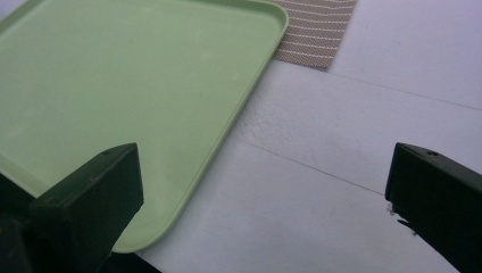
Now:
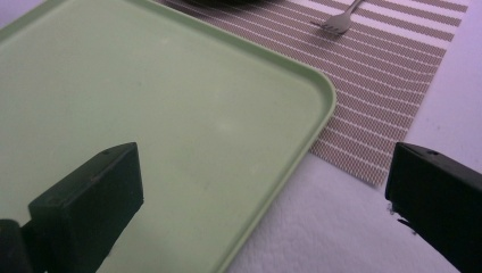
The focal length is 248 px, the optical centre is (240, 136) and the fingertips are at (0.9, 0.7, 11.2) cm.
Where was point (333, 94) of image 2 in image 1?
[286, 20]
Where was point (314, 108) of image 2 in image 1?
[273, 31]
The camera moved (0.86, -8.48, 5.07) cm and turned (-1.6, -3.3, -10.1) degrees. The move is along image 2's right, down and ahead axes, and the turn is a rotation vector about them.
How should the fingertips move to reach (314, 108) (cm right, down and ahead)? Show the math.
Same point in image 1: (273, 31)
Lens distortion: small
Corrected for the turn = (273, 31) rotated by (1.6, 3.3, 10.1) degrees = (307, 30)
Parallax in y = 30 - 108 = -78 px
Pixels from centre = 30 - 136 = -106 px
Depth = (focal length * move down - pixels from centre * move ahead) / parallax = (248 * (-8.48) - (-106) * 5.07) / (-78) = (-2103.04 - (-537.42)) / (-78) = -1565.62 / (-78) = 20.1 cm
Right of the camera = (x - centre x) * depth / focal length = (314 - 240) * 20.1 / 248 = 6.0 cm
Down from the camera = (y - centre y) * depth / focal length = (108 - 136) * 20.1 / 248 = -2.3 cm
From the fingertips = (right, down, depth) - fingertips = (6.0, -2.3, 20.1) - (0.9, 0.7, 11.2) = (5.1, -3.0, 8.9) cm
Between the fingers? no
